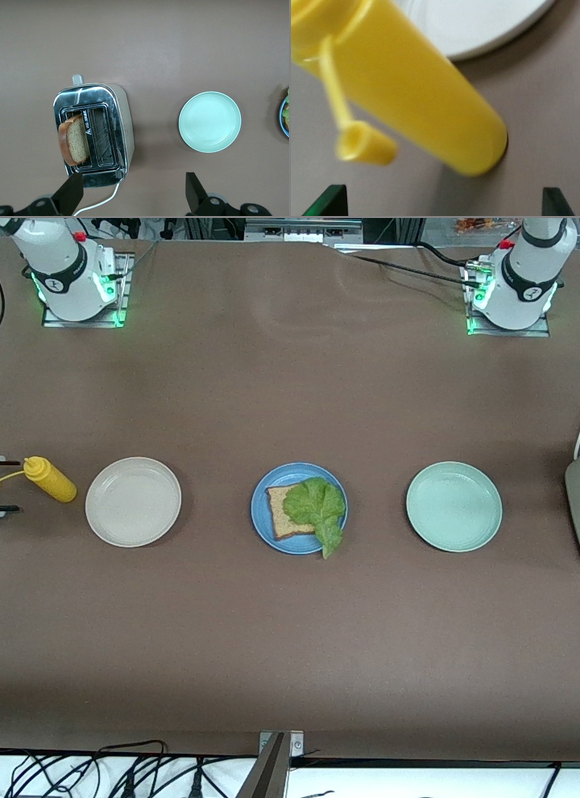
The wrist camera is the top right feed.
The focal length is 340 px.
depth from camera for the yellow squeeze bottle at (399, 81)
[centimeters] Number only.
14.5
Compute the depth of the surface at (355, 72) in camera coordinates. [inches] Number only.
5.3
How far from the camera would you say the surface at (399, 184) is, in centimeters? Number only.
25.5
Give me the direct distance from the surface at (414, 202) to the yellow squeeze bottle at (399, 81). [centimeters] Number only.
12.1
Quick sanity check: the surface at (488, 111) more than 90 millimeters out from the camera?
Yes
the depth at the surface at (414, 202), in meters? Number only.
0.240
